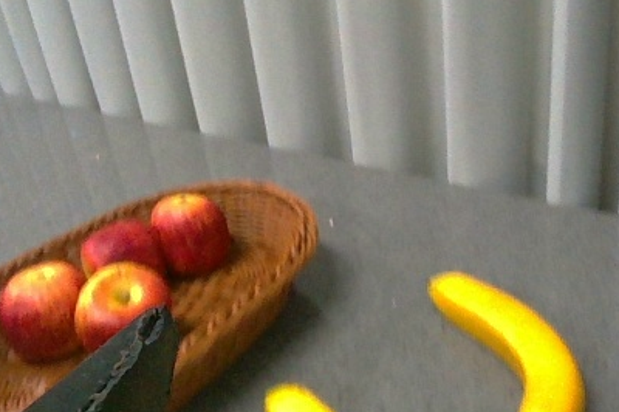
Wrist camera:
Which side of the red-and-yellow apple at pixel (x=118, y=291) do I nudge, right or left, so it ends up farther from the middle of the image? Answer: Right
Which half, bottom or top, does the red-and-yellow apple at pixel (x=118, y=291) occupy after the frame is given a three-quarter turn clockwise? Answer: Bottom
